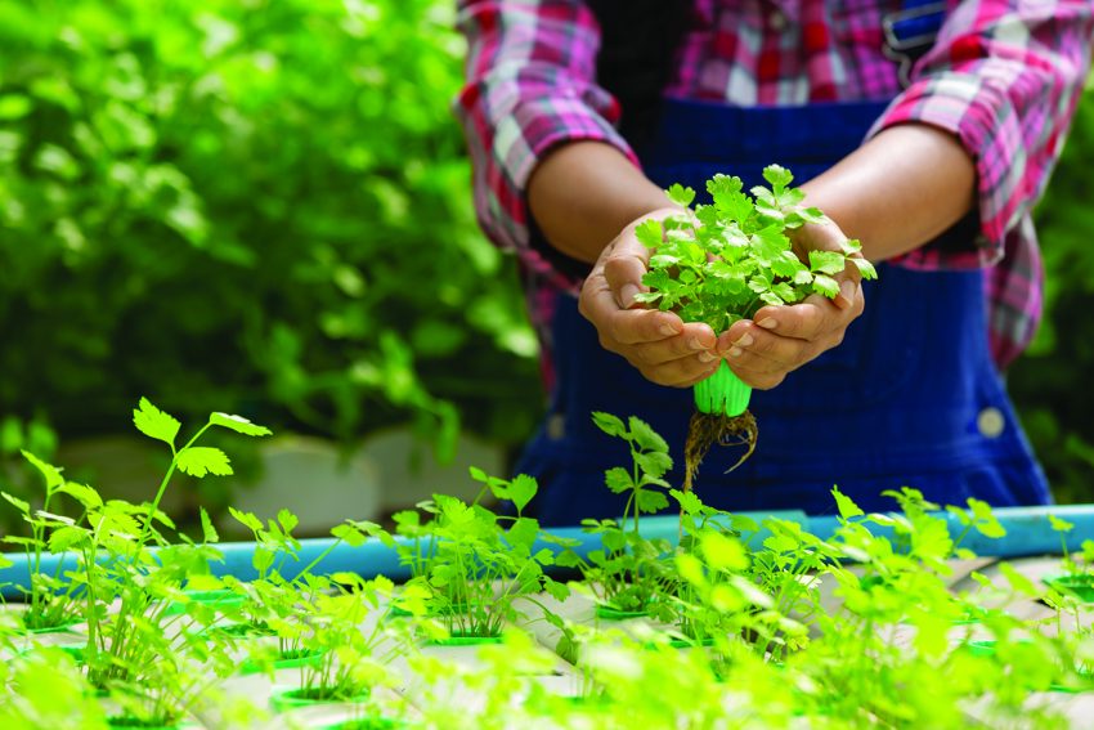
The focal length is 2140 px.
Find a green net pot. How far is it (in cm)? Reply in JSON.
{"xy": [308, 698], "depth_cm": 114.8}
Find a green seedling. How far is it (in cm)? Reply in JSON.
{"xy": [736, 283], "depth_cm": 119.7}
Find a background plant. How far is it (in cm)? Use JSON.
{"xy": [623, 538], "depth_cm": 132.1}
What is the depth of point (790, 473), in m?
1.599
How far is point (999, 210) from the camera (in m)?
1.489
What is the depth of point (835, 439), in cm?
161.1
